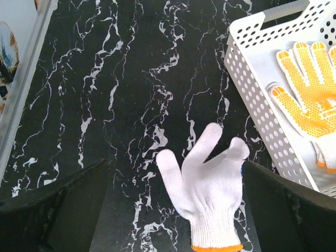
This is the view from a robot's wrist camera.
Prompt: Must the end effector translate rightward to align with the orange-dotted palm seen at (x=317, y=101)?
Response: yes

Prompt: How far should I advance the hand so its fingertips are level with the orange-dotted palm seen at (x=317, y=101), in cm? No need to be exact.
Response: 20

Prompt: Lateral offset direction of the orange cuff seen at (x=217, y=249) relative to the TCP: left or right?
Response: right

